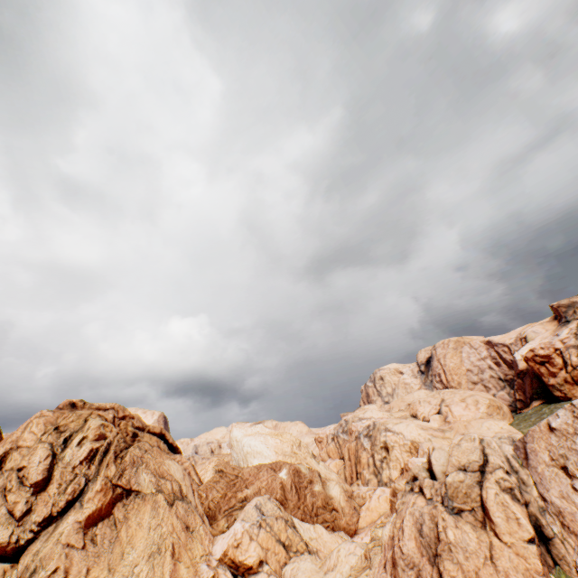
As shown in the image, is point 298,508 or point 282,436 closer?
point 298,508

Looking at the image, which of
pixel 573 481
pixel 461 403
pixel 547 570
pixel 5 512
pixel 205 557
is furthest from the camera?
pixel 461 403

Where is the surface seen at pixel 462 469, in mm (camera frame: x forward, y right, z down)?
(19781, 11900, 12332)

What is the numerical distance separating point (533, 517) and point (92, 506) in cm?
3761

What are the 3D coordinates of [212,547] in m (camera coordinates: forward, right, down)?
(34.88, -9.21, 31.22)

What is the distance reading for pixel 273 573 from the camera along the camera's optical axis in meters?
31.2

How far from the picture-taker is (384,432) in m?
63.9

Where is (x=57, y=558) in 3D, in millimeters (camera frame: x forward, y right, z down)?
(25500, -20440, 23787)

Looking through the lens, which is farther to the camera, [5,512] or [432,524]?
[5,512]

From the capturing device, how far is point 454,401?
72.1 metres

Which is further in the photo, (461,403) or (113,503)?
(461,403)

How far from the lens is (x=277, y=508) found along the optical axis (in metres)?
38.2

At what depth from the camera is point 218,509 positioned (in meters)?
40.2

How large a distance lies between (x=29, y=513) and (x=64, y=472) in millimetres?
3738

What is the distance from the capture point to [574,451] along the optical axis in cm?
1684

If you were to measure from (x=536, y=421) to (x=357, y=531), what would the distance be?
4321 cm

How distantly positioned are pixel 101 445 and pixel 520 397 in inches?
3615

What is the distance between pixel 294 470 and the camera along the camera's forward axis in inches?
1764

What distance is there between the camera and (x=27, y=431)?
32.6 metres

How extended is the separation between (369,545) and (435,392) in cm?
6359

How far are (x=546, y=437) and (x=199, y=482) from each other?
1804 inches

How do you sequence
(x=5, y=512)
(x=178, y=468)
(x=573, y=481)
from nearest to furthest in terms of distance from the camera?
(x=573, y=481) < (x=5, y=512) < (x=178, y=468)

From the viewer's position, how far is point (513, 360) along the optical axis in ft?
259
